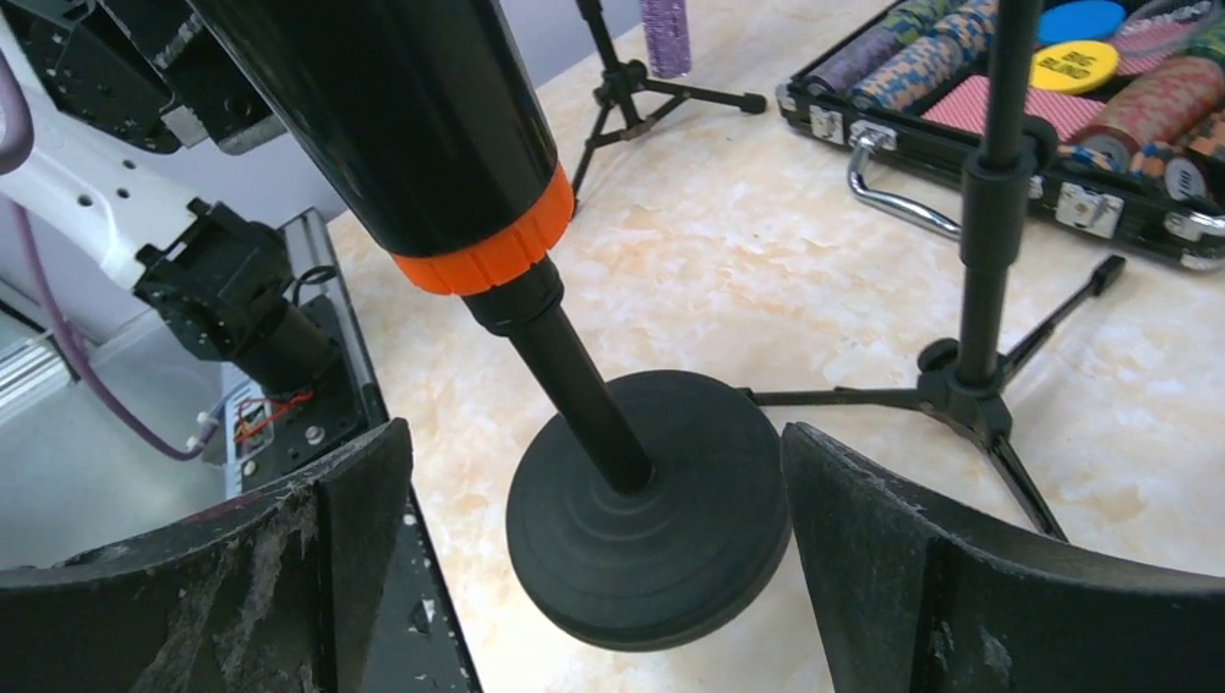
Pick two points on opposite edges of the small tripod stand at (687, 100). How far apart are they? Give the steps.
Physical size: about 14.4 cm
Endpoints: (596, 98), (766, 102)
Size in pixels = sqrt((766 - 596)^2 + (102 - 98)^2) = 170 px
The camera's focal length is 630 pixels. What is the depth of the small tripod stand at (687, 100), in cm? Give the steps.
Depth = focal length * physical size / size in pixels = 630 * 14.4 / 170 = 53.4 cm
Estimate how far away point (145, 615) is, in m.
0.062
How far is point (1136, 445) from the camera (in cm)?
26.8
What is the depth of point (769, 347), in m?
0.372
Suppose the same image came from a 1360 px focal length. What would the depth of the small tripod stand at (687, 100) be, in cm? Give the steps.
Depth = focal length * physical size / size in pixels = 1360 * 14.4 / 170 = 115.2 cm
